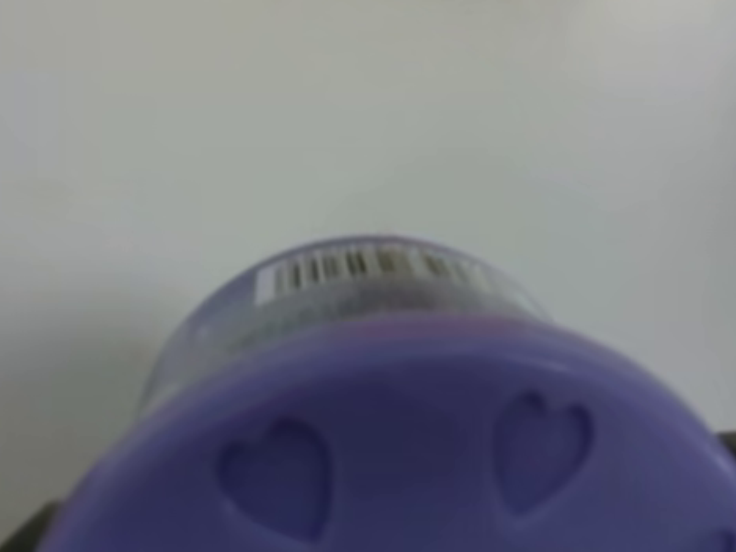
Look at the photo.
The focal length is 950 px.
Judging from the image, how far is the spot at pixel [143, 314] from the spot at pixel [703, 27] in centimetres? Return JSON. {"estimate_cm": 16.3}
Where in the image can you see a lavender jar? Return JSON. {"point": [405, 483]}
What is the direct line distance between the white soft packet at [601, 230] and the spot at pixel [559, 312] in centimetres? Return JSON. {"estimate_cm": null}
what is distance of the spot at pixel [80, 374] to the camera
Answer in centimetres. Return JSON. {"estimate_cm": 24.7}
